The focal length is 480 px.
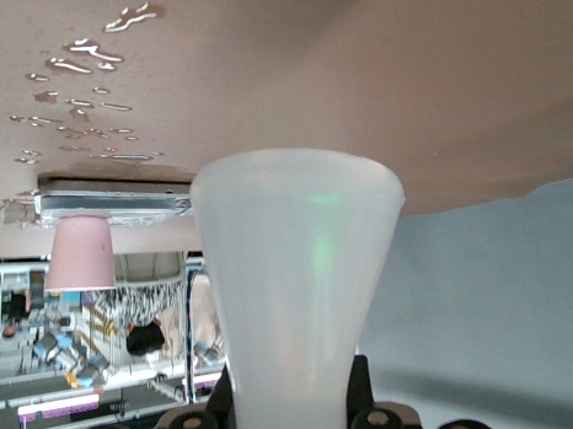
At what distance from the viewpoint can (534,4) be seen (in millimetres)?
227

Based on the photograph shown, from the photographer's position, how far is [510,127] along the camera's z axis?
0.438 metres

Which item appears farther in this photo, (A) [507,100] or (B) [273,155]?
(A) [507,100]

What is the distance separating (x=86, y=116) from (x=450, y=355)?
1704mm

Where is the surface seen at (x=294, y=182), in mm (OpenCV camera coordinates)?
(3, -9, 140)

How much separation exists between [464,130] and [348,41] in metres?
0.230

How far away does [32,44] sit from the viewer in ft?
0.831

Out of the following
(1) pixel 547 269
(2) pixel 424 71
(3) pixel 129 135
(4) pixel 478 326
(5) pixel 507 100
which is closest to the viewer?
(2) pixel 424 71

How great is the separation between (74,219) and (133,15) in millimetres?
397

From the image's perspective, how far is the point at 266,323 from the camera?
142mm

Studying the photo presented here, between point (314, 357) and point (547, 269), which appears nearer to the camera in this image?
point (314, 357)

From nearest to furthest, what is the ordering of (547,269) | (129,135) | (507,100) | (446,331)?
(507,100)
(129,135)
(547,269)
(446,331)

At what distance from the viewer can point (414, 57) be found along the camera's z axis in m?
0.283

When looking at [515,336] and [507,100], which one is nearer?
[507,100]

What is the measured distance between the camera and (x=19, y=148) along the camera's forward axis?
431mm

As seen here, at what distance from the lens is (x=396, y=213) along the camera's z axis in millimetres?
163

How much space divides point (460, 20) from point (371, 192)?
14.9 centimetres

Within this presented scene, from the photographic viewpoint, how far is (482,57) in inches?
11.25

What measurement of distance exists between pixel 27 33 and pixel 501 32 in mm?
248

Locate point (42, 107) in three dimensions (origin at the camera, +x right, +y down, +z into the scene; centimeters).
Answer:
(-16.8, -7.4, 34.1)

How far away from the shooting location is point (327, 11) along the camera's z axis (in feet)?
0.756

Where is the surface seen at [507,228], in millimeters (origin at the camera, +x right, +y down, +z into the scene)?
(726, 45, 1507)

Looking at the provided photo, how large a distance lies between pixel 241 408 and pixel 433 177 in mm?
584
